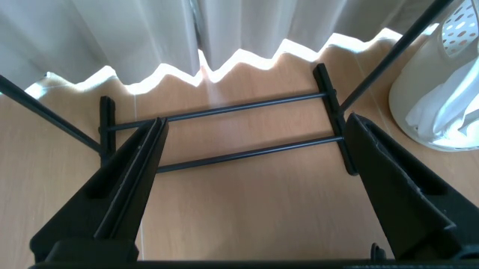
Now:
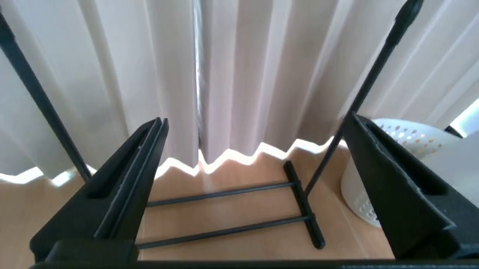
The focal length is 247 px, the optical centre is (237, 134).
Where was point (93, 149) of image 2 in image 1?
[54, 52]
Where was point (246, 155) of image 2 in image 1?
[264, 57]
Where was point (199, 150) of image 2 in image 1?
[199, 52]
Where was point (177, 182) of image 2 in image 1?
[174, 94]
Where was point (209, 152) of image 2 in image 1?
[212, 56]
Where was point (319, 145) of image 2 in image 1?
[364, 41]
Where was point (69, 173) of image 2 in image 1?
[42, 86]
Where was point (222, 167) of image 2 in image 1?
[232, 73]
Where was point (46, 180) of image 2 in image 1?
hidden
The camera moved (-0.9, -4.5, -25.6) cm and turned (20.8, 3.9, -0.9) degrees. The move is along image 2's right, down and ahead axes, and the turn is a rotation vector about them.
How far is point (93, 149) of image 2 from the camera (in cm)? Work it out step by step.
Match in image 1: (54, 52)
Lens distortion: small
Corrected for the turn = (54, 52) rotated by (-20.8, -3.9, 0.9) degrees = (38, 140)
Parallax in x = 38 − 93 = -55 px
Pixels from centre = 38 − 237 = -199 px
Depth = (focal length × move right − pixels from centre × move ahead) / parallax = (247 × (-0.9) − (-199) × (-25.6)) / (-55) = (-222.3 − 5094.4) / (-55) = -5316.7 / (-55) = 96.7 cm
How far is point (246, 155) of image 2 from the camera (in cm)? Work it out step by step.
Match in image 1: (264, 57)
Lens distortion: small
Corrected for the turn = (264, 57) rotated by (-20.8, -3.9, 0.9) degrees = (247, 149)
Parallax in y = 149 − 155 = -6 px, too small to triangulate
Depth ≈ 117.3 cm
